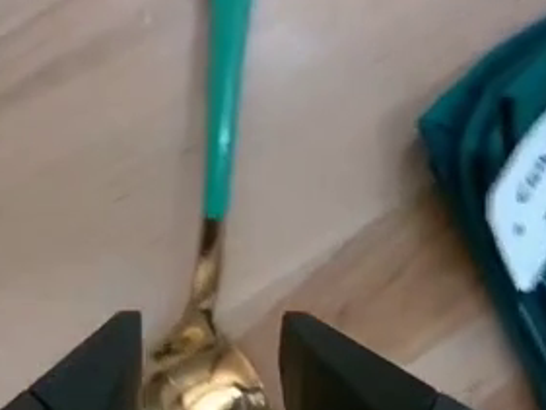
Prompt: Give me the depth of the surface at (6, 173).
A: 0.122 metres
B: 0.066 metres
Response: A

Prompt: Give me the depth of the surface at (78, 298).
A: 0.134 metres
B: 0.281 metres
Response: A

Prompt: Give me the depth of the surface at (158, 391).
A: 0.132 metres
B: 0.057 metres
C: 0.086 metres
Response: A

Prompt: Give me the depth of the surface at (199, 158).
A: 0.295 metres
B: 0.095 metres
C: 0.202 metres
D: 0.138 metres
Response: D

